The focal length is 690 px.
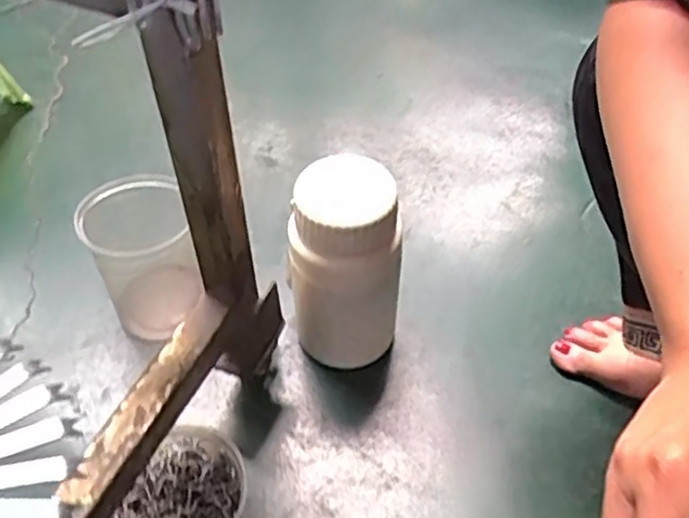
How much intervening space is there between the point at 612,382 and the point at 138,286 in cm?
48.3

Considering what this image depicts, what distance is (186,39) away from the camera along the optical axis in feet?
1.11

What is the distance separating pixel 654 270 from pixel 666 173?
0.140ft

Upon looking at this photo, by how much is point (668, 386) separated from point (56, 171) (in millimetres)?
788

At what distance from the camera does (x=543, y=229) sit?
0.81 metres

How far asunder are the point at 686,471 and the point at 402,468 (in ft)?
1.44

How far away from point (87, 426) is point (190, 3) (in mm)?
454

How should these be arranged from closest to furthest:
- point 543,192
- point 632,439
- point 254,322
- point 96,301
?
point 632,439, point 254,322, point 96,301, point 543,192

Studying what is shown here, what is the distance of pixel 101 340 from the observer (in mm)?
697

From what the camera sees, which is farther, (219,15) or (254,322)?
(254,322)

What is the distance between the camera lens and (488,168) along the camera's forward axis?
2.836ft

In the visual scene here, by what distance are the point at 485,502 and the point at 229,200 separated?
0.34m

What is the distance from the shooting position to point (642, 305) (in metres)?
0.55

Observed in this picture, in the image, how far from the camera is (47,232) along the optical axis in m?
0.74

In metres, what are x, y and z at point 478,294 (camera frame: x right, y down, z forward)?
(0.145, 0.038, 0.755)

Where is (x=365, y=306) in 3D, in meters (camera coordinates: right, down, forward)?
(0.018, 0.042, 0.608)

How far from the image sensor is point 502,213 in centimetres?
82.1

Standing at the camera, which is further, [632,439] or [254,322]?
[254,322]

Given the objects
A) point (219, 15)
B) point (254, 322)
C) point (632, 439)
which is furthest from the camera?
point (254, 322)

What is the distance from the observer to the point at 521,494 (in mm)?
587

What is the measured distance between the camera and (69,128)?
0.82m

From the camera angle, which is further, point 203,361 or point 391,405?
point 391,405

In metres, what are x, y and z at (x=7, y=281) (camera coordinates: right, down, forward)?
(-0.370, 0.025, 0.762)
